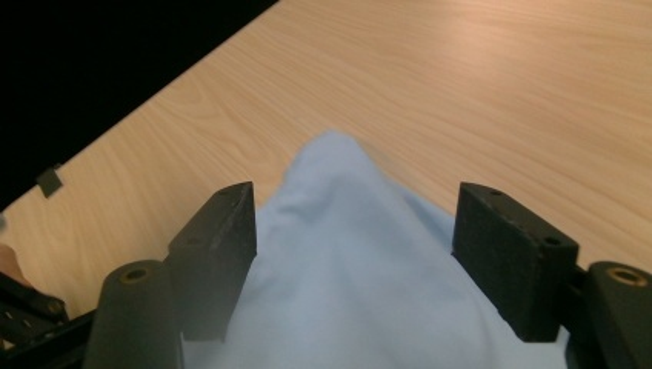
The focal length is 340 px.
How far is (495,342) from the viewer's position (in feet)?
0.539

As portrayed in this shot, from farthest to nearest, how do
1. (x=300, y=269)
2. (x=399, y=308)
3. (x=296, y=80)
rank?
(x=296, y=80) → (x=300, y=269) → (x=399, y=308)

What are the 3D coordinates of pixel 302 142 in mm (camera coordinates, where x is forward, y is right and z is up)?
(292, -20, 37)

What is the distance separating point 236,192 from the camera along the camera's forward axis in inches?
3.81

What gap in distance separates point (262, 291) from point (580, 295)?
0.193 m

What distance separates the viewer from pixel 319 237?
235 millimetres

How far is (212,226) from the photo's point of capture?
78 mm

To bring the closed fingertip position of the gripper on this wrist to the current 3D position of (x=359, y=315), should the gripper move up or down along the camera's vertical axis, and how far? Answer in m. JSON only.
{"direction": "down", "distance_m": 0.070}

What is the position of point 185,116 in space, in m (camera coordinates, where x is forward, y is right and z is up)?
(0.365, -0.153, 0.074)

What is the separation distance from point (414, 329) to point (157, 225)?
22.6 cm

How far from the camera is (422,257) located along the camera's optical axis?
0.199 meters

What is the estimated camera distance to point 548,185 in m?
0.211

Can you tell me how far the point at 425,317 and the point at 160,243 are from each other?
0.214 metres

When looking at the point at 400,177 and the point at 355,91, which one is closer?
the point at 400,177

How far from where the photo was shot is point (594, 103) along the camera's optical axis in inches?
9.18

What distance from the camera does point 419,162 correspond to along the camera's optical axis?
0.814ft

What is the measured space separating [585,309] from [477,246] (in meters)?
0.030

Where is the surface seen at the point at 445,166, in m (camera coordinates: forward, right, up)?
(0.240, 0.086, 0.012)

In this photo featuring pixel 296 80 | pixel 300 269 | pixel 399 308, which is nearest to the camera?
pixel 399 308

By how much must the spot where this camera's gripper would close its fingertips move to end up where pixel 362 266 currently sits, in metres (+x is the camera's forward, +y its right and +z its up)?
(0.099, 0.014, -0.046)

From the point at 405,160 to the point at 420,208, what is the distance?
46 mm

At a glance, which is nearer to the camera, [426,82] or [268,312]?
[268,312]

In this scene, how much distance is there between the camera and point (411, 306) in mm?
185

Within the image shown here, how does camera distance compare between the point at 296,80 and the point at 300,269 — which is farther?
the point at 296,80

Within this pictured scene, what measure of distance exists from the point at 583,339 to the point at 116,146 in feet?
1.391

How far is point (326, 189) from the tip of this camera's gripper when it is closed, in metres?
0.145

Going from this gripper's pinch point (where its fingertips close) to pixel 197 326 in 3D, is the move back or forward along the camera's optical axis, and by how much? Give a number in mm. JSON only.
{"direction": "back", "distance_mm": 41}
